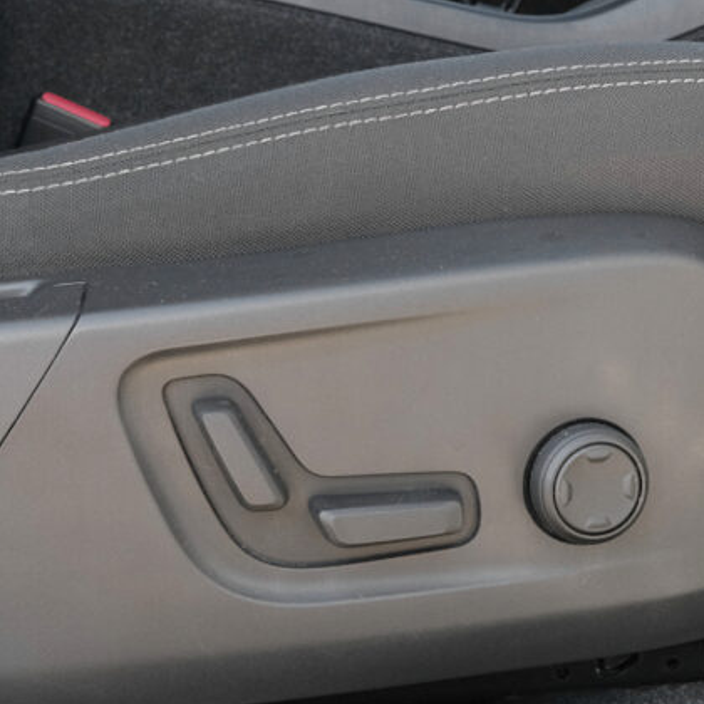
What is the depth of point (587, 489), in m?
0.56
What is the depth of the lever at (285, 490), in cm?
56.5
